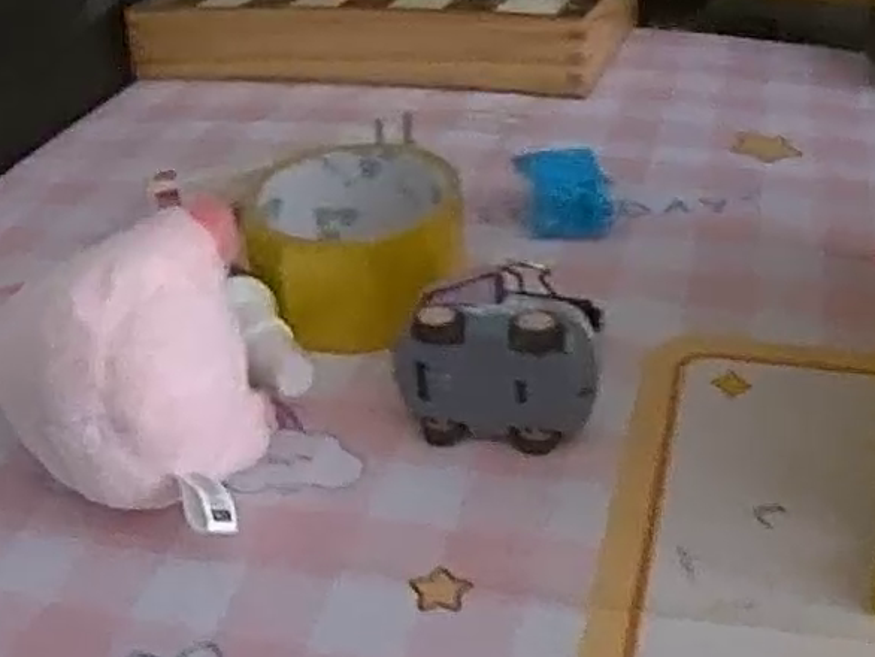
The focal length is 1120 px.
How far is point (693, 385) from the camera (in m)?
0.37
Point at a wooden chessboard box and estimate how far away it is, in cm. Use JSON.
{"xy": [380, 9], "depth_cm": 57.8}
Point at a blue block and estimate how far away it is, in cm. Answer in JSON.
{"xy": [566, 188], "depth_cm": 44.6}
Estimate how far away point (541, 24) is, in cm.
56.4
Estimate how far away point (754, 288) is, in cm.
42.7
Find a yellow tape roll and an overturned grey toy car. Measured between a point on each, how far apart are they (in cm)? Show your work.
Yellow tape roll: pixel (357, 248), depth ≈ 36.8 cm
Overturned grey toy car: pixel (499, 375), depth ≈ 33.1 cm
Gap across the image ≈ 6.9 cm
Depth gap = 36.8 - 33.1 = 3.7 cm
Distance = sqrt(gap across the image^2 + depth gap^2) = sqrt(6.9^2 + 3.7^2) = 7.8 cm
